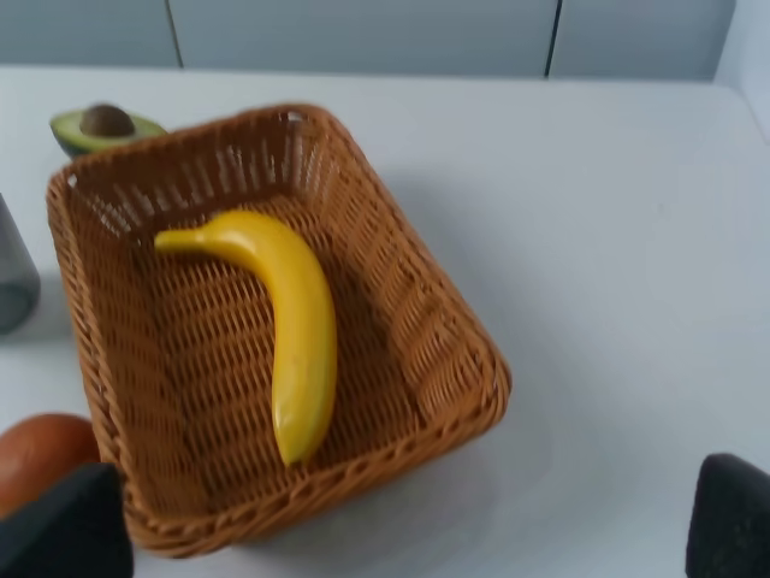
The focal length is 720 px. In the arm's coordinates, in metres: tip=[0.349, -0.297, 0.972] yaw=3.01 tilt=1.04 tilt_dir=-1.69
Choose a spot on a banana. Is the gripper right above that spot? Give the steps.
Banana: at (290, 323)
Where the gripper would land: below the image
Offset right in the image ≈ -0.064 m
Offset up in the image ≈ 0.190 m
Image right, in the arm's axes = (cos(yaw), sin(yaw)) = (cos(3.01), sin(3.01)) = (-0.991, 0.131)
Image up, in the arm's axes = (-sin(yaw), cos(yaw)) = (-0.131, -0.991)
Move = offset right × image right + offset up × image up = -0.064 × (-0.991, 0.131) + 0.190 × (-0.131, -0.991) = (0.039, -0.197) m
Goal = tip + move = (0.349, -0.297) + (0.039, -0.197) = (0.388, -0.494) m
Length of the move = √(0.039² + (-0.197)²) = 0.201 m
Lined up (within 0.02 m)? 0.201 ≥ 0.02, so no
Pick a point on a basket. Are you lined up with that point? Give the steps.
Basket: at (445, 326)
Where the gripper would land: below the image
Offset right in the image ≈ 0.025 m
Offset up in the image ≈ 0.183 m
Image right, in the arm's axes = (cos(yaw), sin(yaw)) = (cos(3.01), sin(3.01)) = (-0.991, 0.131)
Image up, in the arm's axes = (-sin(yaw), cos(yaw)) = (-0.131, -0.991)
Move = offset right × image right + offset up × image up = 0.025 × (-0.991, 0.131) + 0.183 × (-0.131, -0.991) = (-0.049, -0.178) m
Goal = tip + move = (0.349, -0.297) + (-0.049, -0.178) = (0.300, -0.475) m
Length of the move = √((-0.049)² + (-0.178)²) = 0.185 m
Lined up (within 0.02 m)? 0.185 ≥ 0.02, so no
